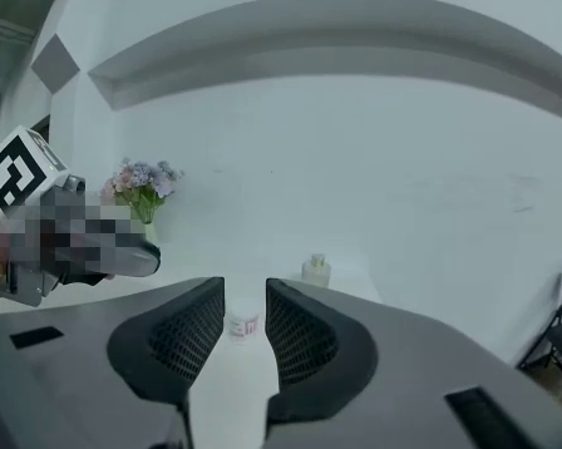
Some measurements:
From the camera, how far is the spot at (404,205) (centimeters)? 50.0cm or so.
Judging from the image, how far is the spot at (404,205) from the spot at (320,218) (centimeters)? About 24.0cm, straight-line.
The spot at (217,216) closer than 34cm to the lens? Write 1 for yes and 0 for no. 0
